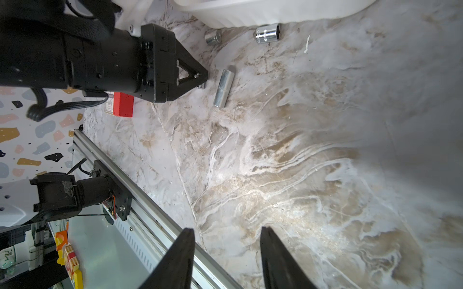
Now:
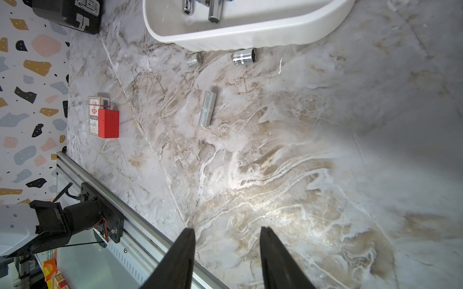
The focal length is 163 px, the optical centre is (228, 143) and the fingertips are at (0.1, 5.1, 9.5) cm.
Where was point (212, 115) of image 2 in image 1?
[228, 97]
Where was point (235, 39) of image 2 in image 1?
[262, 11]
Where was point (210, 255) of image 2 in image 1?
[214, 241]
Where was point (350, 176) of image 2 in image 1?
[378, 169]
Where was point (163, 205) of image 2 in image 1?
[171, 186]
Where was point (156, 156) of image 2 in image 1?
[168, 137]
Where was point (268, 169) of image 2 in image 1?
[283, 156]
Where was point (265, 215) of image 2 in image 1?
[277, 205]
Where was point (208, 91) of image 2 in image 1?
[226, 70]
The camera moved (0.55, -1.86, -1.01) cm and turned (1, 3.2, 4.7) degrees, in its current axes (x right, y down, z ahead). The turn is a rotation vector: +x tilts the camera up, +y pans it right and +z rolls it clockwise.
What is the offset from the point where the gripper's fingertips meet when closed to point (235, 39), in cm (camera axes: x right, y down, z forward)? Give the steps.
In image 1: (262, 11)
Lens distortion: small
With the camera's turn undone = (262, 11) rotated by (-1, -3.2, -4.7) degrees = (242, 15)
Parallax in y = 15 - 39 = -24 px
Pixels from centre = 15 - 143 = -128 px
Depth = (focal length * move down - pixels from centre * move ahead) / parallax = (163 * (-1.86) - (-128) * (-1.01)) / (-24) = (-303.18 - 129.28) / (-24) = -432.46 / (-24) = 18.0 cm
Right of the camera ~ 0.9 cm
Down from the camera ~ -10.7 cm
Offset = (right, down, depth) - fingertips = (0.9, -10.7, 18.0) - (0.1, 5.1, 9.5) = (0.8, -15.8, 8.5) cm
Between the fingers? no
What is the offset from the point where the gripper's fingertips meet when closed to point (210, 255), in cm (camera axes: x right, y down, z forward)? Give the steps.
In image 1: (214, 241)
Lens distortion: small
With the camera's turn undone = (214, 241) rotated by (-1, -3.2, -4.7) degrees = (213, 247)
Parallax in y = 247 - 255 = -8 px, too small to triangulate
Depth ~ 26.6 cm
Right of the camera ~ -2.8 cm
Down from the camera ~ 17.1 cm
Offset = (right, down, depth) - fingertips = (-2.8, 17.1, 26.6) - (0.1, 5.1, 9.5) = (-2.9, 12.0, 17.1) cm
Between the fingers? no
